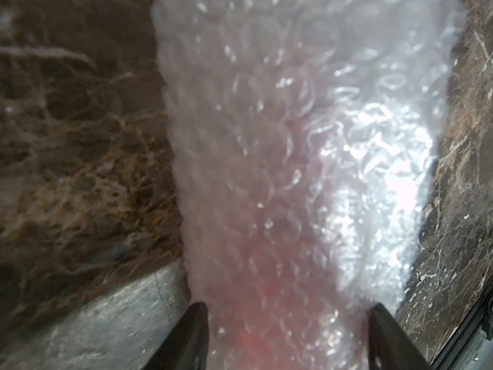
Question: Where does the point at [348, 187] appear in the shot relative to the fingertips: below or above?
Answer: above

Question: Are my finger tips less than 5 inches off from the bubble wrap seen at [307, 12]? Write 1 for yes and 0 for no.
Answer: 1

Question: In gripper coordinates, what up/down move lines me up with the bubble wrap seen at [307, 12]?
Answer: up by 3.4 inches

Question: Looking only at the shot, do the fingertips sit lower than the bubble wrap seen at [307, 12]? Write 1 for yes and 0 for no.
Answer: 1

